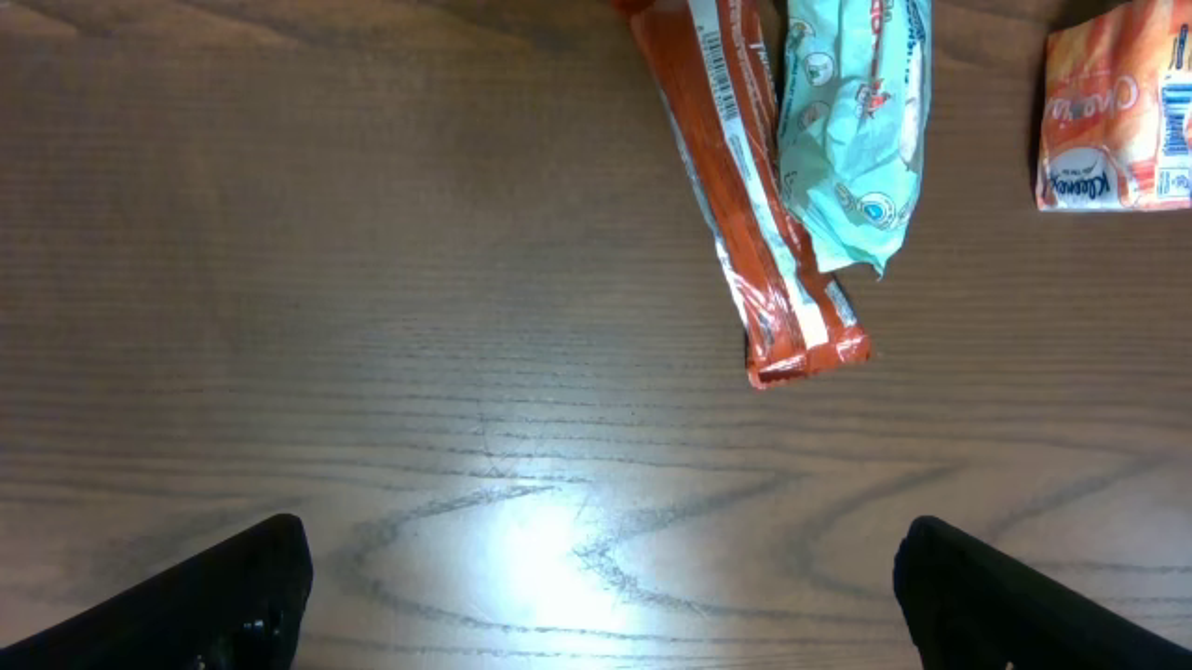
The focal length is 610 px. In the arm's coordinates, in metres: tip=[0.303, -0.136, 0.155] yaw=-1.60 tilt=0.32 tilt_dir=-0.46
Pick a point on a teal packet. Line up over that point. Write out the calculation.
Teal packet: pixel (859, 40)
Where the gripper would land: (546, 350)
Gap right in the picture: about 0.106 m
Gap up in the picture: about 0.115 m
Picture right, in the arm's axes = (cos(yaw), sin(yaw)) = (cos(-1.60), sin(-1.60)) = (-0.029, -1.000)
Picture up, in the arm's axes = (-sin(yaw), cos(yaw)) = (1.000, -0.029)
Move = gap right * picture right + gap up * picture up = 0.106 * (-0.029, -1.000) + 0.115 * (1.000, -0.029) = (0.112, -0.109) m
Target = tip + move = (0.303, -0.136) + (0.112, -0.109) = (0.415, -0.245) m
Length of the move = sqrt(0.112^2 + (-0.109)^2) = 0.156 m
Already lined up (within 0.02 m)? 0.156 >= 0.02, so no
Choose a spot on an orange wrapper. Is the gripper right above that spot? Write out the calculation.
Orange wrapper: pixel (1114, 164)
Where the gripper would land: (546, 350)
Gap right in the picture: about 0.220 m
Gap up in the picture: about 0.077 m
Picture right, in the arm's axes = (cos(yaw), sin(yaw)) = (cos(-1.60), sin(-1.60)) = (-0.029, -1.000)
Picture up, in the arm's axes = (-sin(yaw), cos(yaw)) = (1.000, -0.029)
Move = gap right * picture right + gap up * picture up = 0.220 * (-0.029, -1.000) + 0.077 * (1.000, -0.029) = (0.071, -0.222) m
Target = tip + move = (0.303, -0.136) + (0.071, -0.222) = (0.374, -0.358) m
Length of the move = sqrt(0.071^2 + (-0.222)^2) = 0.233 m
Lined up (within 0.02 m)? 0.233 >= 0.02, so no
